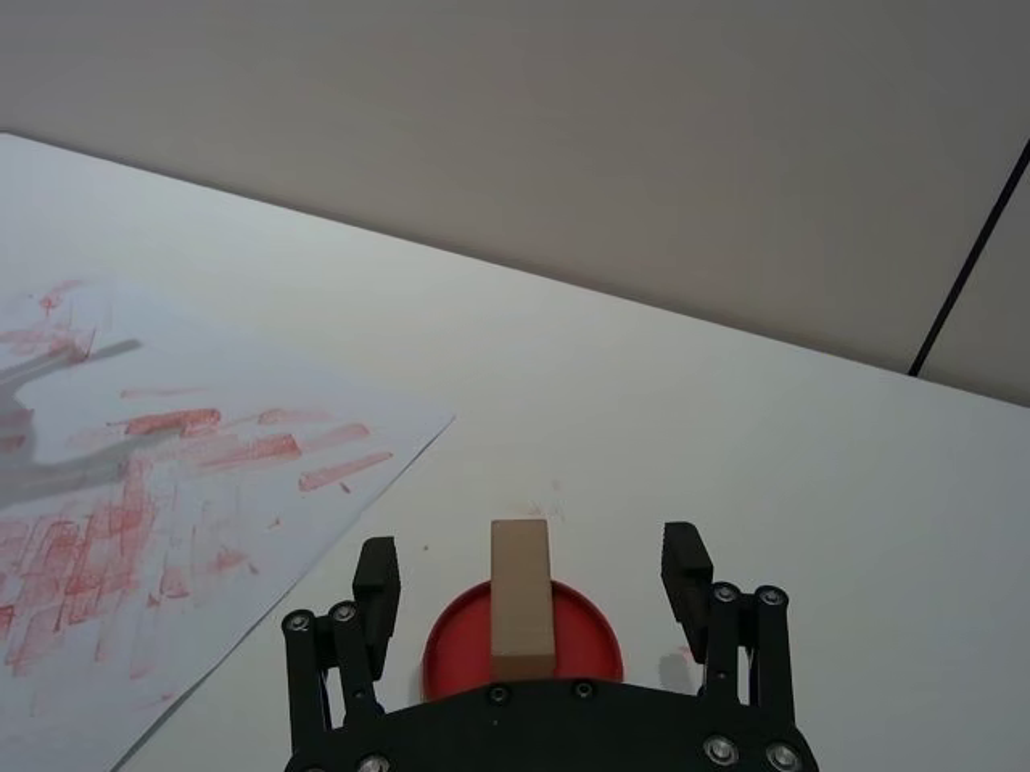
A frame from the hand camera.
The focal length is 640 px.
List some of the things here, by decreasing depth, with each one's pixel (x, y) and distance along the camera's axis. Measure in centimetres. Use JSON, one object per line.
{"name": "white paper sheet", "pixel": [168, 476], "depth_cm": 27.6}
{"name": "red round dish", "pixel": [456, 655], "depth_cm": 20.1}

